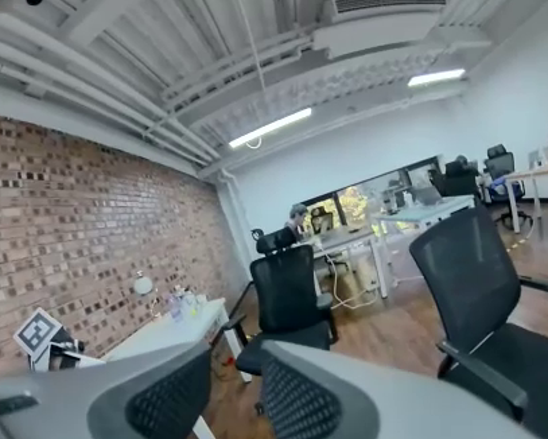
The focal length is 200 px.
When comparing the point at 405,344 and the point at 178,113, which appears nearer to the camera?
the point at 405,344

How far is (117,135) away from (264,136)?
2511mm

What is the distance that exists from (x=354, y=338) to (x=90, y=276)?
2.105 m

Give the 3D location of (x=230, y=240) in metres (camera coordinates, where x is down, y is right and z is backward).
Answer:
(0.416, -0.859, -3.975)

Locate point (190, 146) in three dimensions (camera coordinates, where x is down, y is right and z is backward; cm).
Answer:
(-105.2, -113.2, -261.0)

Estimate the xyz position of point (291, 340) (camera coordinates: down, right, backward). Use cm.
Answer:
(69.3, 12.2, -106.8)

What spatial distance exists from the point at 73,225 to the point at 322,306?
159.9 cm

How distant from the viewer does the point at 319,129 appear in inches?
141.51

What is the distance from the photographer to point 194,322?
110.9 centimetres

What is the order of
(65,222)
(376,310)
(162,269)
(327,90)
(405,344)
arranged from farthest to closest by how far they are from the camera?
1. (327,90)
2. (376,310)
3. (162,269)
4. (405,344)
5. (65,222)

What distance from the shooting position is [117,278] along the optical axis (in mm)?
1172

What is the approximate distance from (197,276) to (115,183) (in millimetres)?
1413

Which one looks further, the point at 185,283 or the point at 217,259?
the point at 217,259

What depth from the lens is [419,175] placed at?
4154mm

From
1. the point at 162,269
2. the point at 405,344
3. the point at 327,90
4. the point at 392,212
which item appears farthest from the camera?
the point at 327,90

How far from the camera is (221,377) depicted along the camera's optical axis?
4.761ft

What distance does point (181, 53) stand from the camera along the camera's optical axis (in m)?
1.558

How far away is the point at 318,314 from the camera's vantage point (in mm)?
1244

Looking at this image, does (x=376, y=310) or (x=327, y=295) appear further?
(x=376, y=310)

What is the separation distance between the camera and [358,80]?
10.865 feet

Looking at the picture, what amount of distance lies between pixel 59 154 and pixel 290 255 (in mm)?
1884

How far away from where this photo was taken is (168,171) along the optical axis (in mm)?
2541

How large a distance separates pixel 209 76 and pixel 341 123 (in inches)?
99.57
